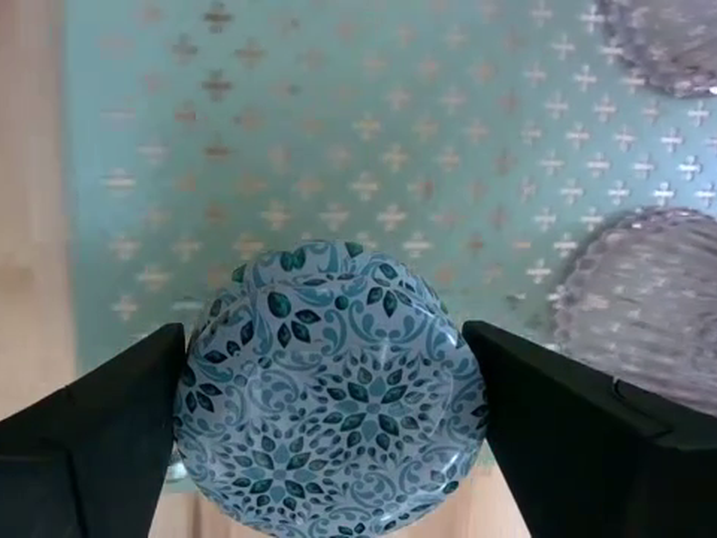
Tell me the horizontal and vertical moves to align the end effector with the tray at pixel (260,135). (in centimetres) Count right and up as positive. [-1.8, 4.4]
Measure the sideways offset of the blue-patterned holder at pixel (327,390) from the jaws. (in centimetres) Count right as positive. -0.3
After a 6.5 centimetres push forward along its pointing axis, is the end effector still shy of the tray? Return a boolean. False
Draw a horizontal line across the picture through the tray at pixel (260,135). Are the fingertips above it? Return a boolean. False
